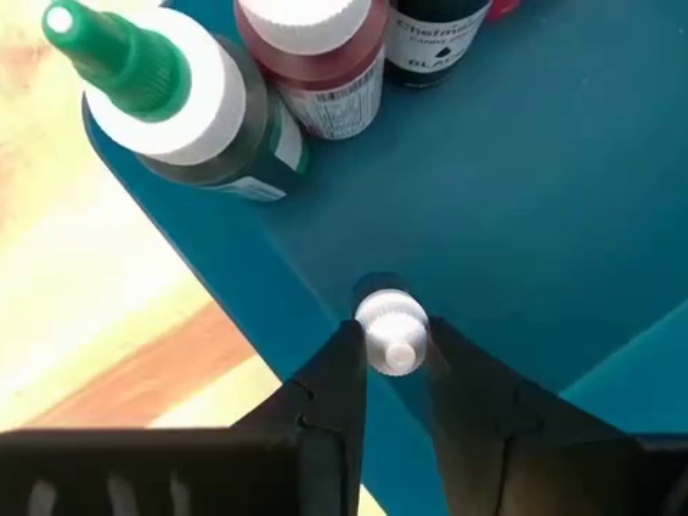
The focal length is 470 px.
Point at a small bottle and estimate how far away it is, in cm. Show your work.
Position in the image: (182, 102)
Opposite edges: (134, 151), (213, 38)
Apparent span = √((213 − 134)² + (151 − 38)²) = 138 px
True span ≈ 2.5 cm
Distance from the camera = focal length × true span ÷ apparent span = 470 × 2.5 ÷ 138 = 8.5 cm
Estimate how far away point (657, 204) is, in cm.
17.8
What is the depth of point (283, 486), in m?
0.035
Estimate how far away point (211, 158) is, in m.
0.097
